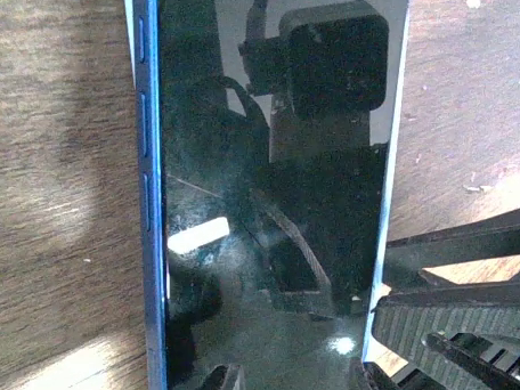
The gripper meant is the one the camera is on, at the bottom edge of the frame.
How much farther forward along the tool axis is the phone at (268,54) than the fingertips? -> around 1.0 in
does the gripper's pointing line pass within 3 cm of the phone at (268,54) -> no
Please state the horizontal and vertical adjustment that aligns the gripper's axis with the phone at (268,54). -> 0.2 in to the left, then 2.6 in up
